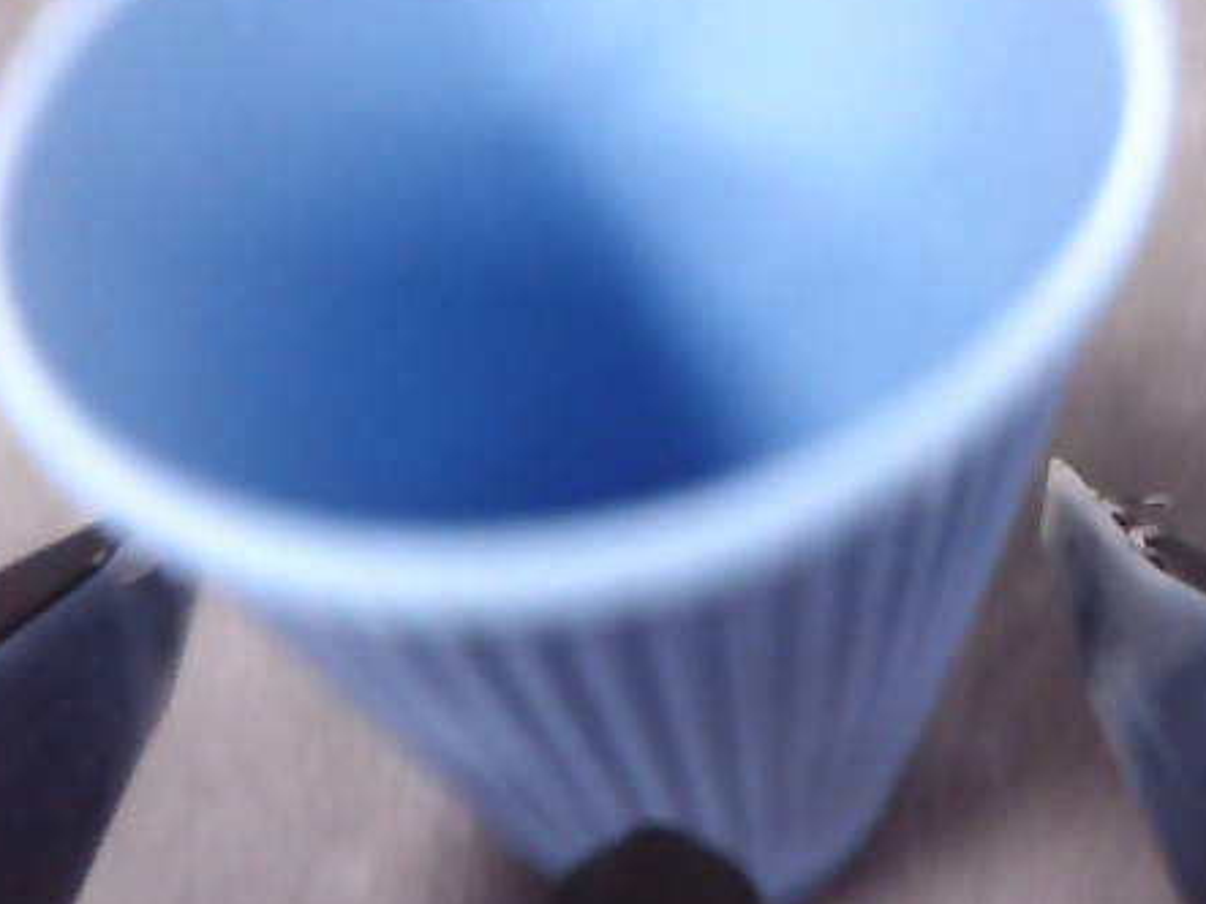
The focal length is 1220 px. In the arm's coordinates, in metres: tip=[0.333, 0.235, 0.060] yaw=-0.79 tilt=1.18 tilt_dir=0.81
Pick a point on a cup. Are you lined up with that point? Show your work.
Cup: pixel (589, 368)
Where the gripper would land, going straight down: (658, 714)
Gap right in the image ≈ -0.006 m
Gap up in the image ≈ 0.025 m
Image right, in the arm's axes = (cos(yaw), sin(yaw)) = (cos(-0.79), sin(-0.79)) = (0.704, -0.710)
Image up, in the arm's axes = (-sin(yaw), cos(yaw)) = (0.710, 0.704)
Move = gap right × image right + gap up × image up = -0.006 × (0.704, -0.710) + 0.025 × (0.710, 0.704) = (0.014, 0.022) m
New position = tip + move = (0.333, 0.235) + (0.014, 0.022) = (0.347, 0.257) m
Length of the move = √(0.014² + 0.022²) = 0.026 m
Lined up (within 0.02 m)? 0.026 ≥ 0.02, so no
